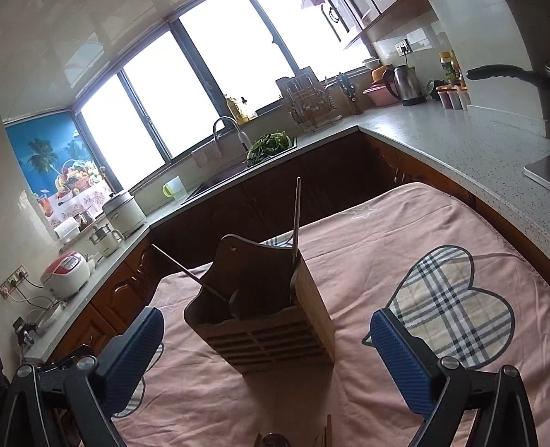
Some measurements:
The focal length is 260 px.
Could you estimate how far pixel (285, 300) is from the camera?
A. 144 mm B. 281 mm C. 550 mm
B.

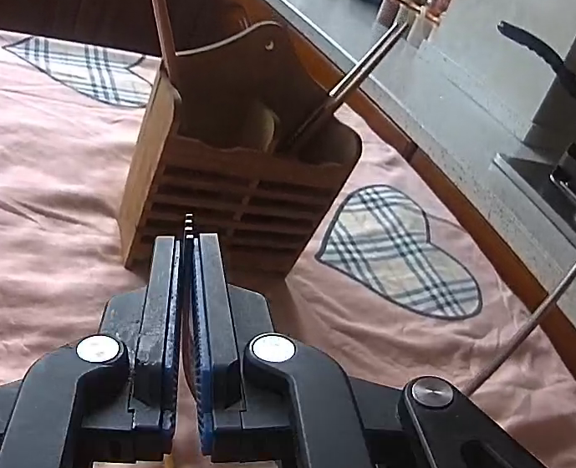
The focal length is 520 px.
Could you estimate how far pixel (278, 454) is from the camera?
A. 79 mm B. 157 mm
A.

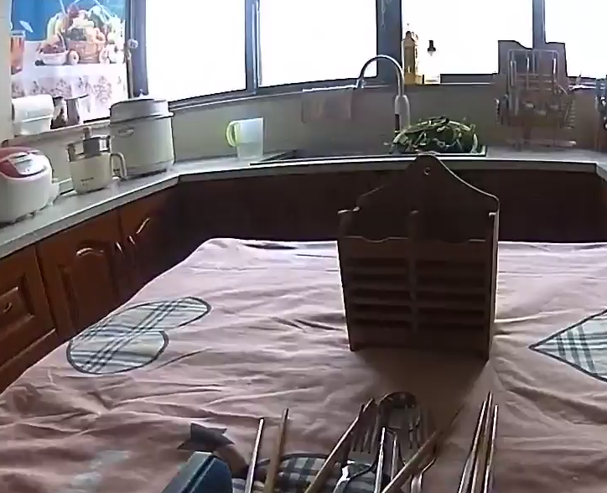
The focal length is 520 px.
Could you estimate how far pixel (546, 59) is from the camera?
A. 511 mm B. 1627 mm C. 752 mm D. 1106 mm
B.

